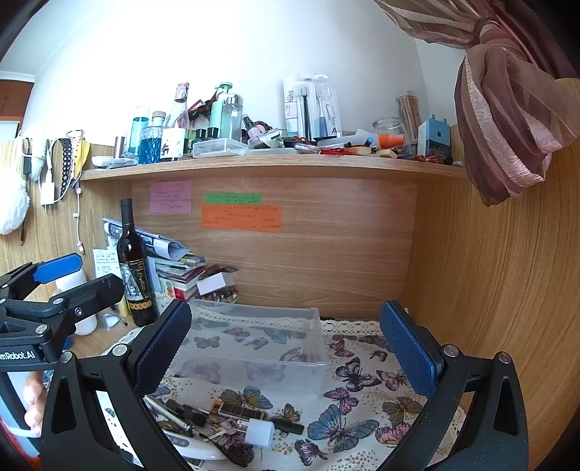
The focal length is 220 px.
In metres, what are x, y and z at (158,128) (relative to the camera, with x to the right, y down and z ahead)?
(-0.246, -0.205, 0.336)

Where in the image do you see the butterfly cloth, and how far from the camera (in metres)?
[348, 417], 0.232 metres

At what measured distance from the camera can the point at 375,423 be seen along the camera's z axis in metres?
0.20

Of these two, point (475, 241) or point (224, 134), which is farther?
point (224, 134)

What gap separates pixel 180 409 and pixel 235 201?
446mm

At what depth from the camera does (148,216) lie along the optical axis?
56.2 centimetres

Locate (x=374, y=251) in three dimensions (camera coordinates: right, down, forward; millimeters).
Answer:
(198, 37, 498)

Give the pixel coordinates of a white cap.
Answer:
(260,434)

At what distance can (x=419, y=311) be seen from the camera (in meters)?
0.39

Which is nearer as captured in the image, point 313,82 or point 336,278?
point 313,82

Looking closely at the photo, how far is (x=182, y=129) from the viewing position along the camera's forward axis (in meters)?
0.33

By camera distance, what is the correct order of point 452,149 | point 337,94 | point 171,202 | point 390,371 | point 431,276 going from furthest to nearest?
point 171,202
point 337,94
point 431,276
point 390,371
point 452,149

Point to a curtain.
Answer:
(508, 108)

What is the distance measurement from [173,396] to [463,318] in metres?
0.45

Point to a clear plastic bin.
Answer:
[253, 341]

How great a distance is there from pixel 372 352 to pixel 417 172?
1.081 ft

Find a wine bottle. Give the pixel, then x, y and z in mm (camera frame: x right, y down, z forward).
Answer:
(135, 268), at (-321, 68, 384)

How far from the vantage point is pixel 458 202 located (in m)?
0.28

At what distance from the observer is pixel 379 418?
208 millimetres

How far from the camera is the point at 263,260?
539 millimetres

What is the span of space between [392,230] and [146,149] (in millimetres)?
547

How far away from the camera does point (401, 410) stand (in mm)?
220
